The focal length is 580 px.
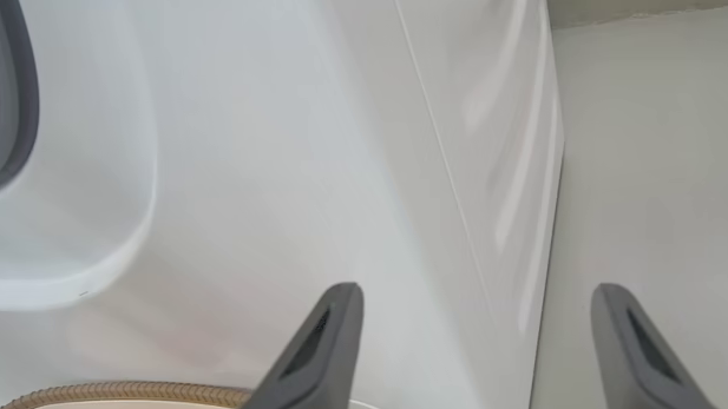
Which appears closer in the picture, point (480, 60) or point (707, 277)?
point (480, 60)

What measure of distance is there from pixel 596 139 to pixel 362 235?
0.49m

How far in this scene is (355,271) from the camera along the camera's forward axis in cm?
26.1

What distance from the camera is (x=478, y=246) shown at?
31.5cm

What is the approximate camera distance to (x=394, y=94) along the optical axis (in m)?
0.22

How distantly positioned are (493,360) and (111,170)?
226mm

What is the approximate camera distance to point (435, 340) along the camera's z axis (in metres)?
0.28

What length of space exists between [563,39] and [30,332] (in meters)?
0.74

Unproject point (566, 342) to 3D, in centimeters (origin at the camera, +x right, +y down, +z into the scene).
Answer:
(17.0, 11.6, 46.7)

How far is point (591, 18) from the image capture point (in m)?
0.84

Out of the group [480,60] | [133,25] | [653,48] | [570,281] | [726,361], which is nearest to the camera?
[133,25]

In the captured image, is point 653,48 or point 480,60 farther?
point 653,48

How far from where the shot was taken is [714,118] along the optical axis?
1.979ft

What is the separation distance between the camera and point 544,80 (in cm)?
52.0

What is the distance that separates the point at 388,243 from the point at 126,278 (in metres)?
0.16

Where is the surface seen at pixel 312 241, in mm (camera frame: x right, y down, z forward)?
(-21, 15, 256)

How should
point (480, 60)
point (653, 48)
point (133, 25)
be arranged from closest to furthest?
1. point (133, 25)
2. point (480, 60)
3. point (653, 48)

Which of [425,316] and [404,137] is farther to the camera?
[425,316]

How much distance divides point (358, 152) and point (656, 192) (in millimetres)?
455

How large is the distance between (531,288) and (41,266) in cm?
32.7

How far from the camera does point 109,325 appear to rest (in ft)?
1.22

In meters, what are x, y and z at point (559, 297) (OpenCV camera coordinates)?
(0.176, 0.084, 0.503)

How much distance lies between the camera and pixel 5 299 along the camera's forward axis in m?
0.40
